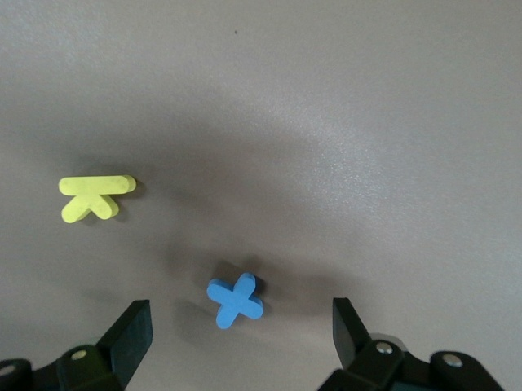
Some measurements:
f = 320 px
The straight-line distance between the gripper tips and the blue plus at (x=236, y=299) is 14 millimeters.
